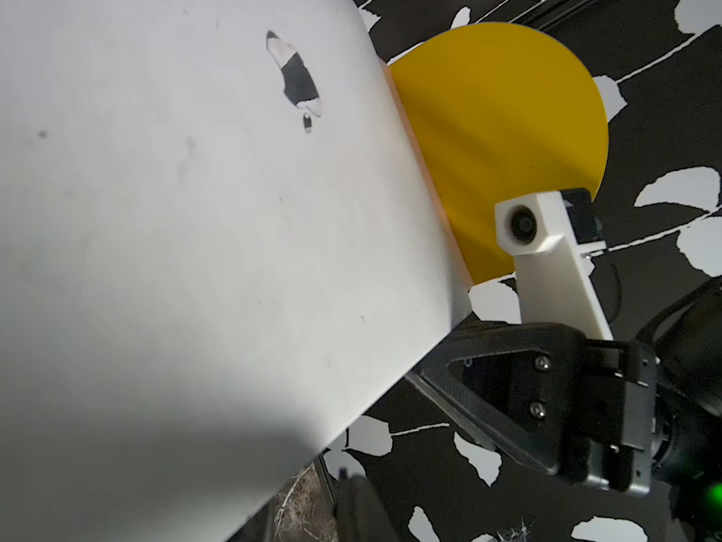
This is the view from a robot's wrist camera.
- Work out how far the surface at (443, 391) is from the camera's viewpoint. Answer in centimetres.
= 20.8
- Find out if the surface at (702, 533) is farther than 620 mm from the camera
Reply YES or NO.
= NO
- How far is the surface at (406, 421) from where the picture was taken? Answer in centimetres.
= 79.7
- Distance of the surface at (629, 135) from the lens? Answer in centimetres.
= 63.4
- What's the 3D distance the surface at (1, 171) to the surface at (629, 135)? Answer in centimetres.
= 73.2
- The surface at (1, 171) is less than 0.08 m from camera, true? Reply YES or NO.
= YES
